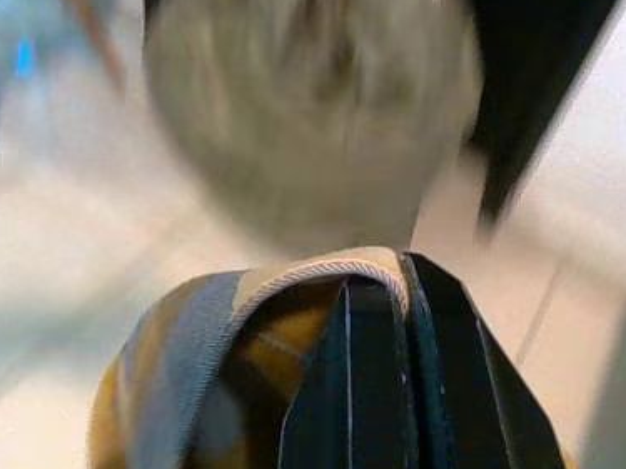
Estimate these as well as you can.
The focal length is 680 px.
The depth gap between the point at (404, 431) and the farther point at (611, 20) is 79.5 cm.
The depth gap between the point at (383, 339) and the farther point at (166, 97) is 93.7 cm.
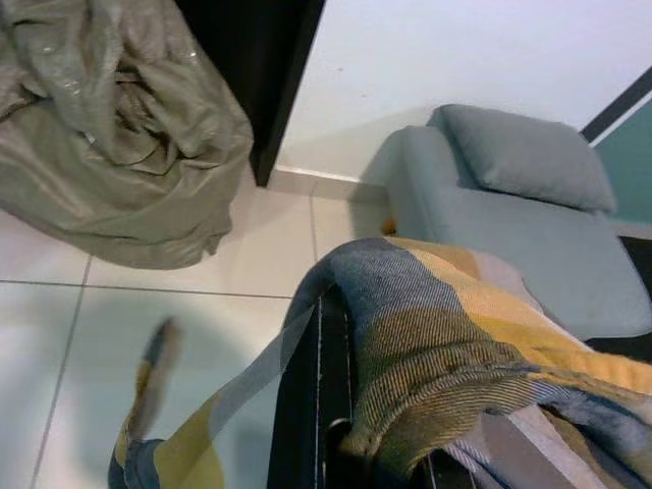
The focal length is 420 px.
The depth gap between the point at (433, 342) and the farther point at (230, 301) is 91.8 cm.
